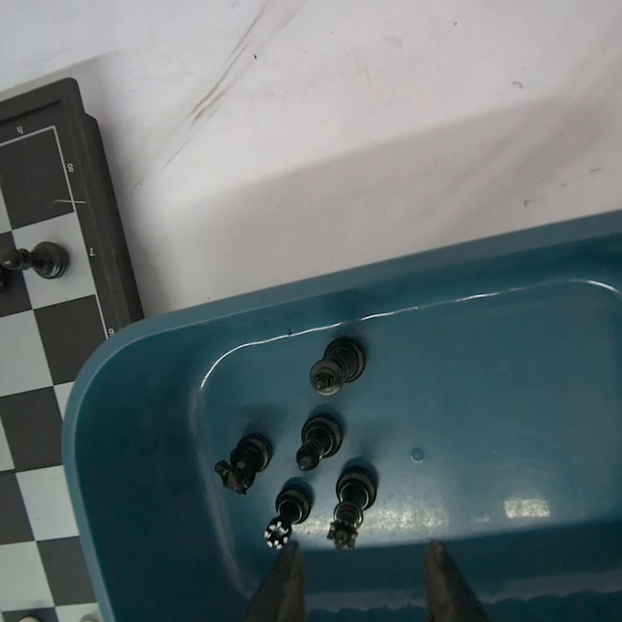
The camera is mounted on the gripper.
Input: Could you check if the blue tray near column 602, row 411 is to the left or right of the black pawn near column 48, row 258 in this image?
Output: Right
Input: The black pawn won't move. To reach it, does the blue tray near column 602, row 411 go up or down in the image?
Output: Up
